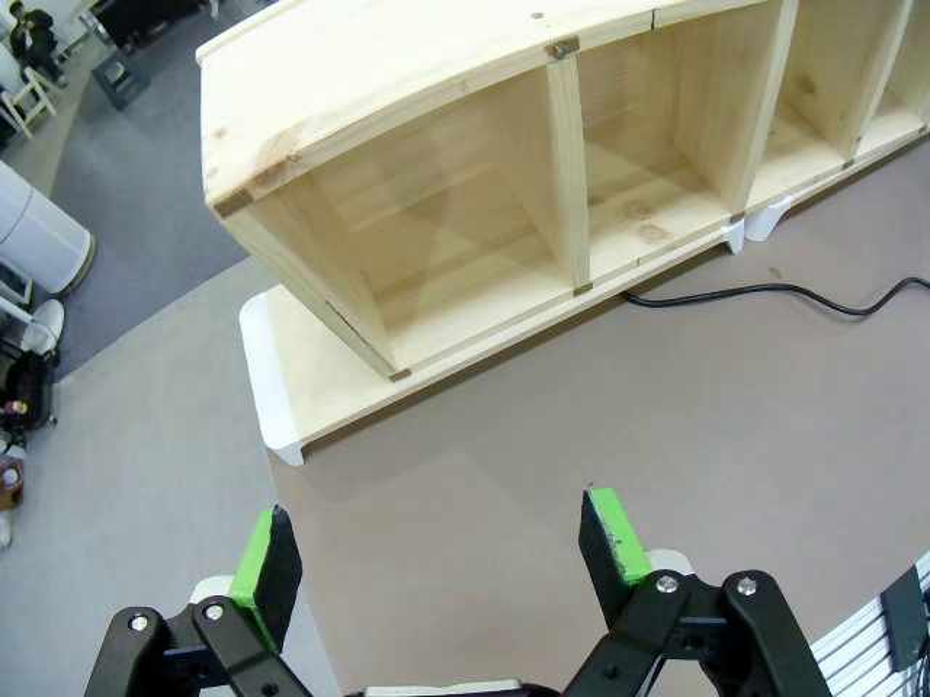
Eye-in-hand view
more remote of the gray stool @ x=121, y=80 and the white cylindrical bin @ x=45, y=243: the gray stool
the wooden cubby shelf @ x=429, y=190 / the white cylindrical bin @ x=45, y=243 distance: 186 centimeters
